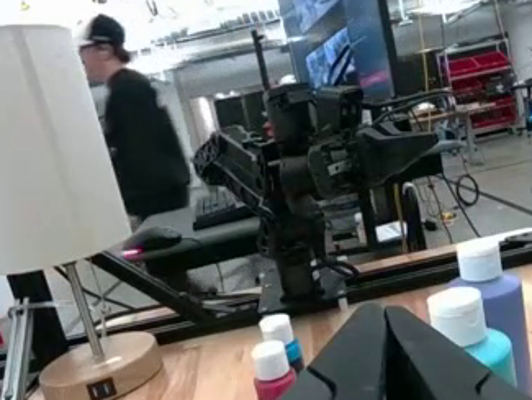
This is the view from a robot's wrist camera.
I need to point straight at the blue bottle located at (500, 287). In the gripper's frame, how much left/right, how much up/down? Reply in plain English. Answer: You'd move 95 millimetres to the right and 95 millimetres down.
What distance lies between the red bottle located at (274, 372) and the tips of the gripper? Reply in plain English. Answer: Close to 315 millimetres.
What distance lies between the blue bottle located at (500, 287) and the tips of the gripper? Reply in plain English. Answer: Close to 249 millimetres.
